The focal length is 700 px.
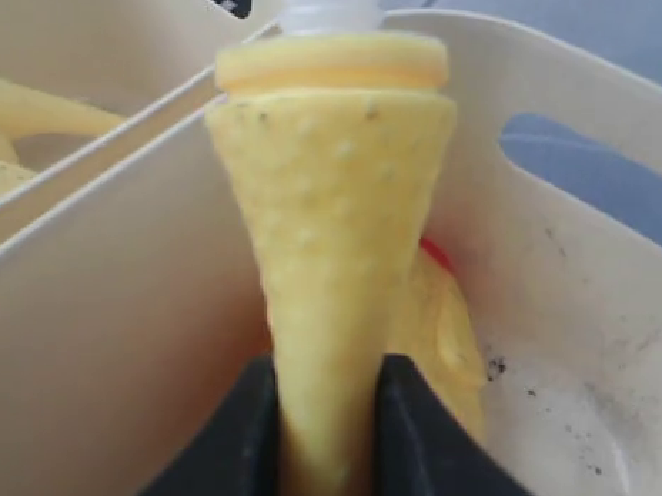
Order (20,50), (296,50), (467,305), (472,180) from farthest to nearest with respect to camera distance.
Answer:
1. (20,50)
2. (467,305)
3. (472,180)
4. (296,50)

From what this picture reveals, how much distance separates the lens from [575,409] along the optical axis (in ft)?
0.873

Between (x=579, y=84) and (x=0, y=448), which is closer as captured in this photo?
(x=0, y=448)

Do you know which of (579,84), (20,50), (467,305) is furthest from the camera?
(20,50)

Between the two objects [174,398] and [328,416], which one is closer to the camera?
[328,416]

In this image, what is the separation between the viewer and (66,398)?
18.2 cm

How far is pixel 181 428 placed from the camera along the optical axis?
23.7 centimetres

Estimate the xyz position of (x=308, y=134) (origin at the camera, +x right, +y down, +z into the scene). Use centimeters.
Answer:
(-0.3, -1.4, 8.8)

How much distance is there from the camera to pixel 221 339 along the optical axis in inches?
9.14

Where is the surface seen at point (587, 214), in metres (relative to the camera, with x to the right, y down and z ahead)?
(0.082, -0.011, 0.226)

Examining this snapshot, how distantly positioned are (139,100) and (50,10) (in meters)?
0.058

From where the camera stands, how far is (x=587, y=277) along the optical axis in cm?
23.8

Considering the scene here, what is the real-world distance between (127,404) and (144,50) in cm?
19.7

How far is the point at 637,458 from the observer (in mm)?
255

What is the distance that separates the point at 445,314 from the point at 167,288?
99 mm

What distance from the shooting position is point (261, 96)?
0.303 ft

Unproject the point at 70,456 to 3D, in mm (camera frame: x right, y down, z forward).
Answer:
(-71, 57, 194)

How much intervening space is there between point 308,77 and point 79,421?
137 millimetres

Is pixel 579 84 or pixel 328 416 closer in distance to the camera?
pixel 328 416

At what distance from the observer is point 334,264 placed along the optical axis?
9.5 centimetres

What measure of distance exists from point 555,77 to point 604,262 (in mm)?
63

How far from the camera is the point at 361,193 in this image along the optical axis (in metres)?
0.092

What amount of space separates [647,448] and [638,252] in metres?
0.076
